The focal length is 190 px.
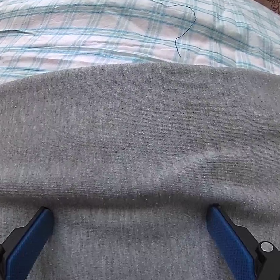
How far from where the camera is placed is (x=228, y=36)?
0.170 meters

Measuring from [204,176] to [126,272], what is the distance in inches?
3.10

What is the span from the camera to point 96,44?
0.533ft

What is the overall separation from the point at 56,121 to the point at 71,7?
0.522 feet

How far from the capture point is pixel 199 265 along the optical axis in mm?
95

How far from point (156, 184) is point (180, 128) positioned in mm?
43

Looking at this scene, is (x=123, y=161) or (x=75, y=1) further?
(x=75, y=1)

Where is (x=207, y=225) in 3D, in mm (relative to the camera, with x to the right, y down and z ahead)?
(43, 52, 104)

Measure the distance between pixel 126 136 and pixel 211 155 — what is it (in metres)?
0.060

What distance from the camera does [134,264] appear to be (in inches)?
3.74

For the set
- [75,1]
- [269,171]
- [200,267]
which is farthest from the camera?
[75,1]

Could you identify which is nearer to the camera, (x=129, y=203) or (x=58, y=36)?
(x=129, y=203)

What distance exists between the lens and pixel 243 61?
6.36 inches

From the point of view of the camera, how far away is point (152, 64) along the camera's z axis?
0.147m

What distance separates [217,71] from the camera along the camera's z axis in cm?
14.8

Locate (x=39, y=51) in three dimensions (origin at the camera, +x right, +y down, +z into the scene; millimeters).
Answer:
(-102, -94, 161)

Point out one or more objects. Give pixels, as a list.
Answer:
- loose dark thread [195,18]

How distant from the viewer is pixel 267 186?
0.114 meters
